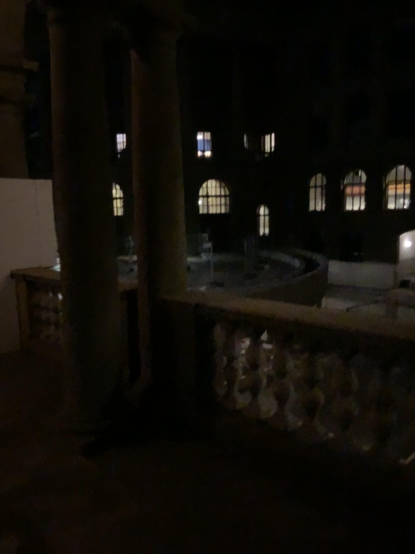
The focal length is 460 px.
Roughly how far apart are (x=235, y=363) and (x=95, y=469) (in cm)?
114

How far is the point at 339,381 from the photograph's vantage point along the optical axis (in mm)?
2703

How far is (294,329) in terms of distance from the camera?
2.79m

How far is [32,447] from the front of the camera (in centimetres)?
323

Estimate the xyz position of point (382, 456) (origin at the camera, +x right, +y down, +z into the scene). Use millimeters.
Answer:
(967, 1019, 2547)

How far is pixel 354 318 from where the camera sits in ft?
8.34

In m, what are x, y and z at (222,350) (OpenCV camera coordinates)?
(0.12, 0.58, 3.38)

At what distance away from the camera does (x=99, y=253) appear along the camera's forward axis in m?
3.20

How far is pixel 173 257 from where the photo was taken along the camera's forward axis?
369cm

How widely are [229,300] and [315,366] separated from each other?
2.50 ft

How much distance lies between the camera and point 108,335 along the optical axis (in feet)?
11.0

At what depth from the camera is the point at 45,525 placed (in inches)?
95.5

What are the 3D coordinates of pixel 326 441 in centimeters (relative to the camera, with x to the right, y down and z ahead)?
(72, 102, 278)

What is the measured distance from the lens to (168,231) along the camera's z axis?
366 cm
